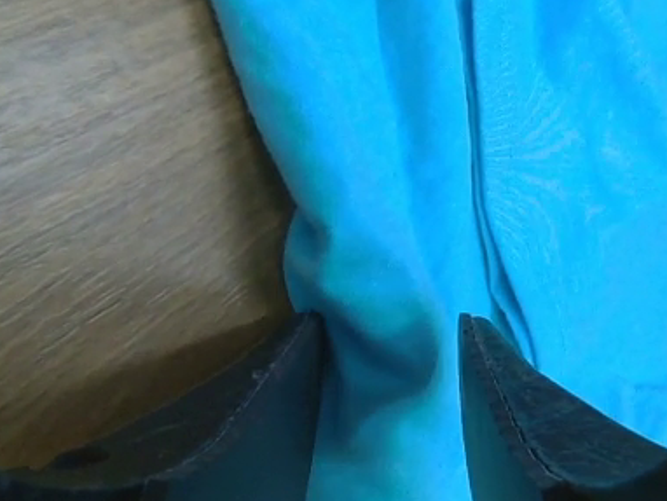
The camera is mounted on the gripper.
Quick one: the spot at [154, 68] or the spot at [393, 383], which is farther out from the camera?
spot at [393, 383]

Quick one: the spot at [449, 133] or the spot at [0, 152], which is farther out from the camera?
spot at [449, 133]

Quick one: the spot at [598, 79] or the spot at [294, 107], which is farther out from the camera?
spot at [598, 79]

Find the distance between the spot at [266, 273] and the camera. Answer in cm.
14.6

Estimate, in the real 3D scene, the distance from the spot at [154, 68] to the spot at [449, 133]. Answer in cm.
6.7

